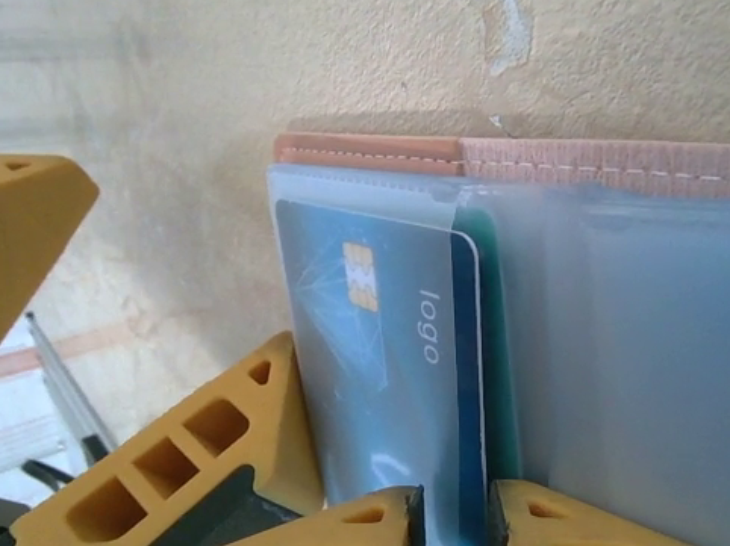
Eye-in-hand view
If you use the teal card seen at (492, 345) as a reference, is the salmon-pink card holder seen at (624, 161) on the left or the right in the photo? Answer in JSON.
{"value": "right"}

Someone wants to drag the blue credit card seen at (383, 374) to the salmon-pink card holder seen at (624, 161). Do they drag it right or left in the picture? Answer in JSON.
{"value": "right"}

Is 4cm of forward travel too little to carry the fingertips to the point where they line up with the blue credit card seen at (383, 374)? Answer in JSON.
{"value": false}

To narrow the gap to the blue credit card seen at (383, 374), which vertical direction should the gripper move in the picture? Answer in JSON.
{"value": "up"}

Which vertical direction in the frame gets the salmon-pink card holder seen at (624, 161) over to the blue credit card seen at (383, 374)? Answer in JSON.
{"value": "down"}

